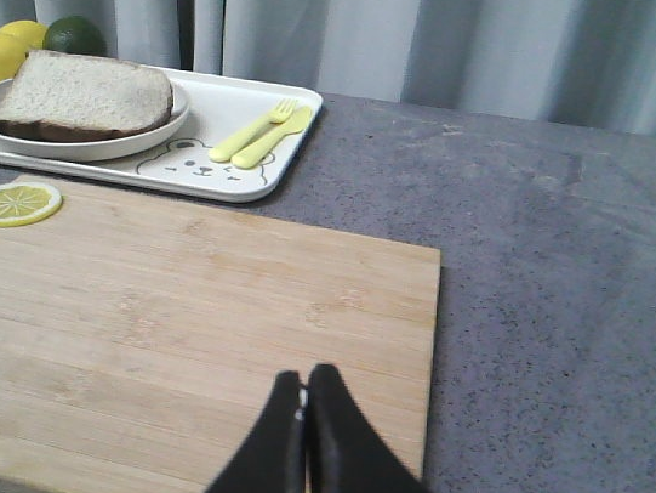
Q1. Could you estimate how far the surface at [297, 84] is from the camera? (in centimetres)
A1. Around 77.3 cm.

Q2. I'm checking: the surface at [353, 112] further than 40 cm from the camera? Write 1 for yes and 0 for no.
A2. 1

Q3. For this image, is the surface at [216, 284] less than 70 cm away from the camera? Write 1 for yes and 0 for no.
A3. 1

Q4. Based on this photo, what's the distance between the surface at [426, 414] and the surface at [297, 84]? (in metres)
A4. Around 0.566 m.

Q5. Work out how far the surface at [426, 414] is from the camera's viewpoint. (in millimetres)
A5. Around 296 mm.

